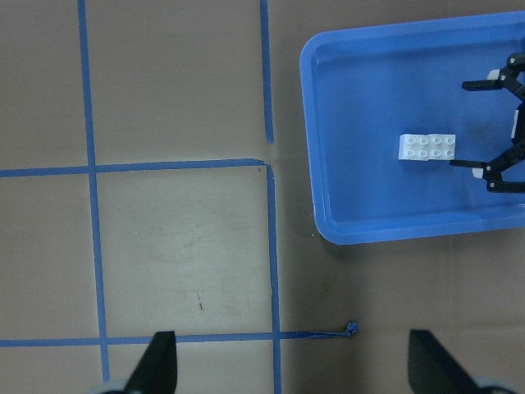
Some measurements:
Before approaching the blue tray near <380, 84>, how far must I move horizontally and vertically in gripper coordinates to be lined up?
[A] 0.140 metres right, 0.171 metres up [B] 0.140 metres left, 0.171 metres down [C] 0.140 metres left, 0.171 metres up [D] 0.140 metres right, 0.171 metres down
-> A
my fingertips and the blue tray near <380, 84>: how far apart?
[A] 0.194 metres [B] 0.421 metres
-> B
